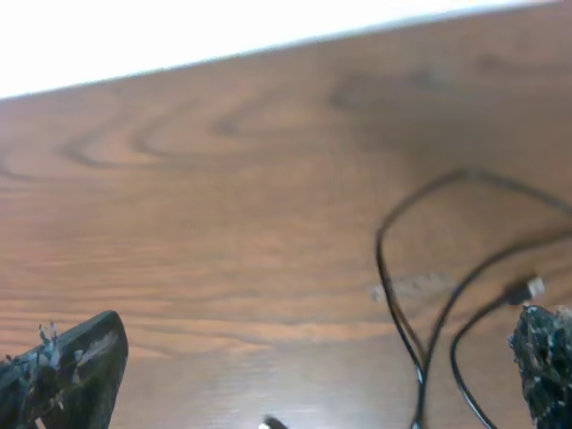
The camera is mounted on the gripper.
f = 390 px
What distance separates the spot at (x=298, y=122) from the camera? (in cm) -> 43.8 cm
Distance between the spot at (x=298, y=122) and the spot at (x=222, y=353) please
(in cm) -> 25.8 cm
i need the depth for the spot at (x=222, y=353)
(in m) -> 0.384 m
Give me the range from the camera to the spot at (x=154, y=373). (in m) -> 0.394 m
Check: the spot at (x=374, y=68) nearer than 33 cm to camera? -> no
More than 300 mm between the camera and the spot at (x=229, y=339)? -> yes
